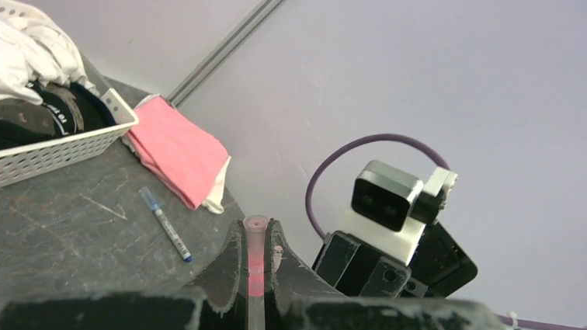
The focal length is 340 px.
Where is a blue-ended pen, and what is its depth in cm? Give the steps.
Pixel: (144, 192)
Edge pixels: (142, 188), (190, 261)
Size in the image = √((190 - 142)² + (261 - 188)²) = 87 px
Real size ≈ 13.8 cm
Depth = focal length · real size / size in the image = 340 · 13.8 / 87 = 53.9 cm
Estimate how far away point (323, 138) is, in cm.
74.9
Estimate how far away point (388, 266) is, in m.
0.23
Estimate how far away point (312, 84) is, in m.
0.76
